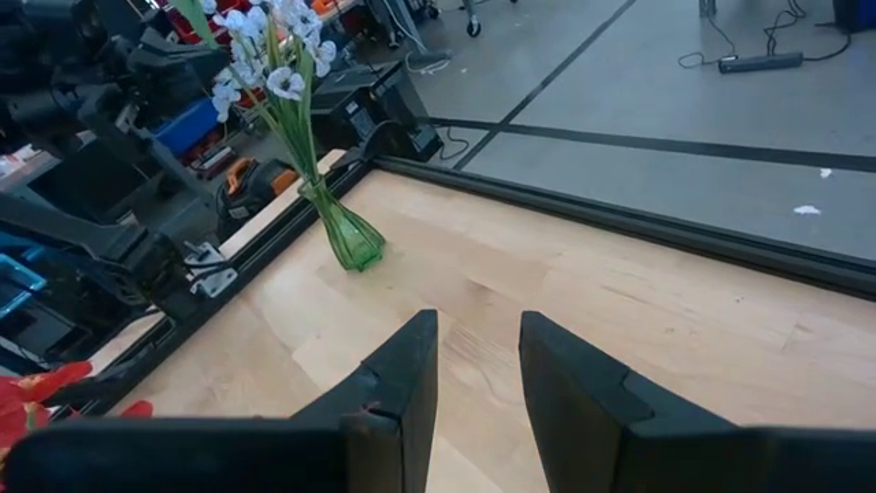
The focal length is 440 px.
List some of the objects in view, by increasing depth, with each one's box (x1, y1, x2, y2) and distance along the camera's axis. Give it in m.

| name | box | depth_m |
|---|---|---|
| white flower | [302, 30, 320, 58] | 0.400 |
| white flower | [312, 41, 337, 78] | 0.408 |
| white flower | [267, 67, 305, 101] | 0.420 |
| green glass vase | [298, 178, 386, 271] | 0.558 |
| orange power tool | [216, 157, 298, 241] | 1.772 |
| black power strip | [719, 52, 803, 74] | 1.800 |

